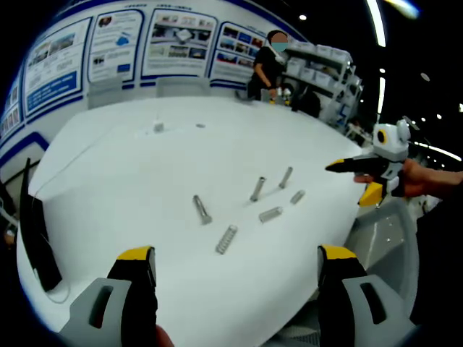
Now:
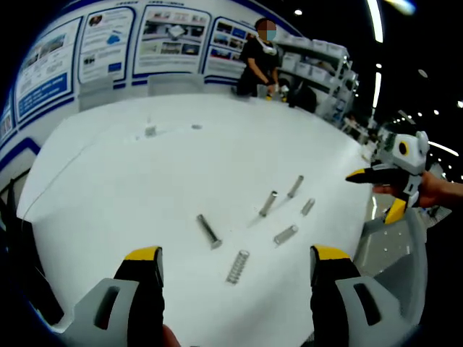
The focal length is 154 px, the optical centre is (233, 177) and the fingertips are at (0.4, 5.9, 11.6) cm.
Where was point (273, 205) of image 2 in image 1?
[262, 191]
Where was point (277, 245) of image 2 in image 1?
[262, 223]
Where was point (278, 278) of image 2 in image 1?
[261, 249]
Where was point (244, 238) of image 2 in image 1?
[234, 217]
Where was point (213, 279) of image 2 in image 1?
[203, 250]
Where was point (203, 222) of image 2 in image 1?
[198, 201]
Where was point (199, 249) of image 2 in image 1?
[191, 226]
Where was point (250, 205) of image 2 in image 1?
[243, 192]
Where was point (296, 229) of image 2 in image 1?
[281, 211]
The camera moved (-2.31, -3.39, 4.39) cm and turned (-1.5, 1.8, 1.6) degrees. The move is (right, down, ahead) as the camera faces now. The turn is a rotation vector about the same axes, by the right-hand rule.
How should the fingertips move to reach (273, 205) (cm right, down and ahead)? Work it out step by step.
Match in image 1: (262, 191)
Lens distortion: small
With the camera's turn undone = (262, 191) rotated by (1.5, -1.8, -1.6) degrees = (257, 186)
Parallax in y = 186 − 205 = -19 px
Pixels from centre = 186 − 177 = 9 px
Depth = (focal length × move down − pixels from centre × move ahead) / parallax = (154 × (-3.39) − 9 × 4.39) / (-19) = (-522.06 − 39.51) / (-19) = -561.57 / (-19) = 29.6 cm
Right of the camera ≈ 7.8 cm
Down from the camera ≈ 5.7 cm
Offset = (right, down, depth) − fingertips = (7.8, 5.7, 29.6) − (0.4, 5.9, 11.6) = (7.4, -0.2, 18.0) cm
Between the fingers? no
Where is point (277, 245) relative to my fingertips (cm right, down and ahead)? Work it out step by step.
Match in image 1: (262, 223)
Lens distortion: too large to triangulate
Depth ≈ 23.5 cm
Right of the camera ≈ 7.4 cm
Down from the camera ≈ 11.6 cm
Offset = (right, down, depth) − fingertips = (7.4, 11.6, 23.5) − (0.4, 5.9, 11.6) = (7.0, 5.7, 11.9) cm
Between the fingers? no
